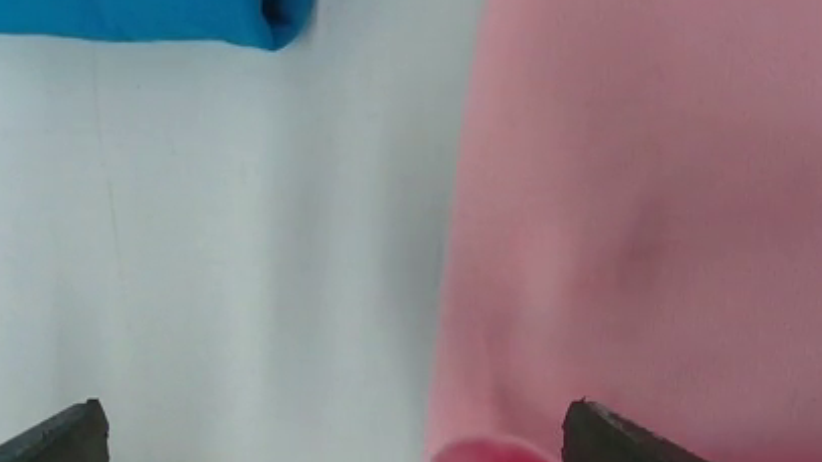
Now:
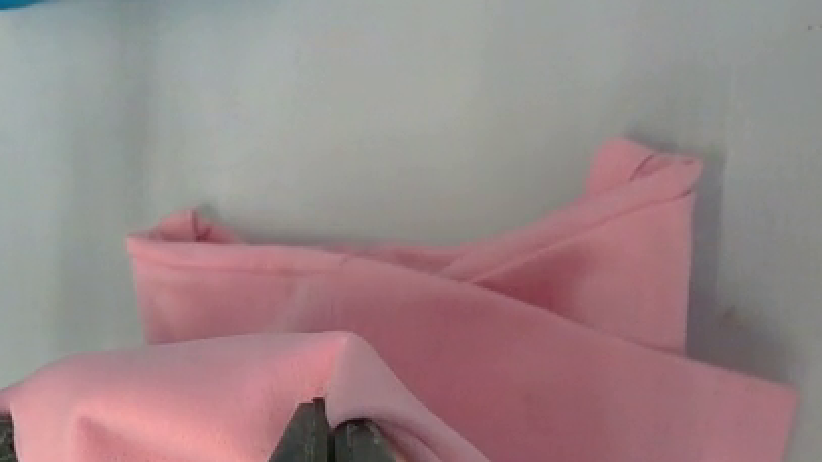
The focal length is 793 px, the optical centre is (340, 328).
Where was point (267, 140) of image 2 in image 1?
[291, 236]
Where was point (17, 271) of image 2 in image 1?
out of view
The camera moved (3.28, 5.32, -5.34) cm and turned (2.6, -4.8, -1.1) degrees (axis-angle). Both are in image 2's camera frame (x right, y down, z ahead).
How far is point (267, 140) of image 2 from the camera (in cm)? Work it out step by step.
Same point in image 1: (291, 236)
Lens distortion: small
With the camera's turn undone = (291, 236) rotated by (-2.6, 4.8, 1.1) degrees = (359, 272)
Disparity in y = 272 - 140 = 132 px
Pixels from centre = 272 - 328 = -56 px
Depth = (focal length × move down - pixels from centre × move ahead) / disparity = (793 × 5.32 - (-56) × (-5.34)) / 132 = (4218.76 - 299.04) / 132 = 3919.72 / 132 = 29.7 cm
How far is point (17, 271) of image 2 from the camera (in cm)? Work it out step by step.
Same point in image 1: out of view, so can't triangulate
Estimated depth ≈ 42.1 cm
